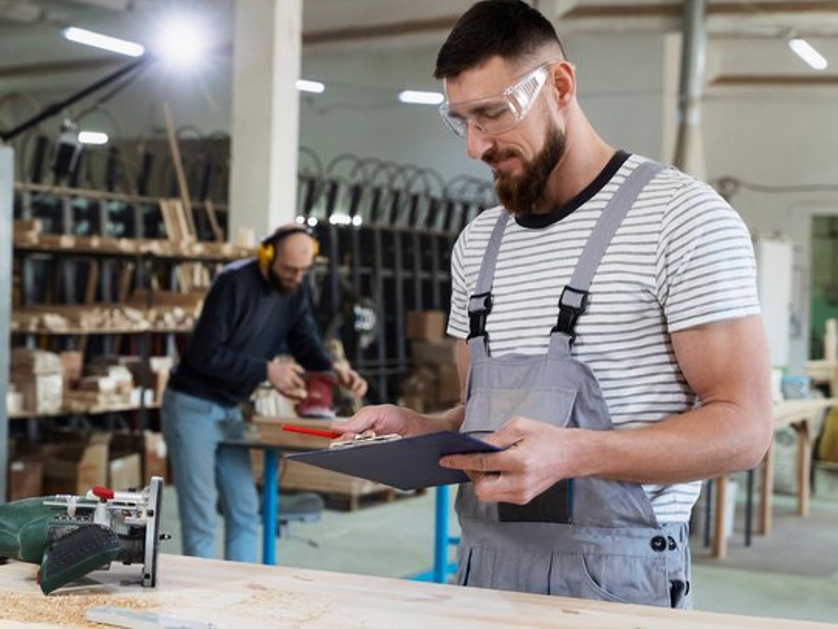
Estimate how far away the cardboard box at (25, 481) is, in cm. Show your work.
Endpoints: (25, 457), (25, 498)
Real span: about 20.5 cm
Span in the image = 498 - 457 = 41 px
Focal length: about 1220 px
Distance = focal length * real span / span in the image = 1220 * 20.5 / 41 = 610.0 cm
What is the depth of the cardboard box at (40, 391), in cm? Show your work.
Endpoints: (11, 382), (63, 382)
Real span: about 26.3 cm
Span in the image = 63 - 11 = 52 px
Distance = focal length * real span / span in the image = 1220 * 26.3 / 52 = 617.0 cm
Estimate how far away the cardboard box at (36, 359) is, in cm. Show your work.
Endpoints: (10, 359), (62, 363)
Real span: about 26.6 cm
Span in the image = sqrt((62 - 10)^2 + (363 - 359)^2) = 52 px
Distance = focal length * real span / span in the image = 1220 * 26.6 / 52 = 624.1 cm
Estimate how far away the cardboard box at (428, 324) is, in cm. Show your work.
Endpoints: (405, 326), (446, 326)
Real span: about 33.5 cm
Span in the image = 446 - 405 = 41 px
Distance = focal length * real span / span in the image = 1220 * 33.5 / 41 = 996.8 cm
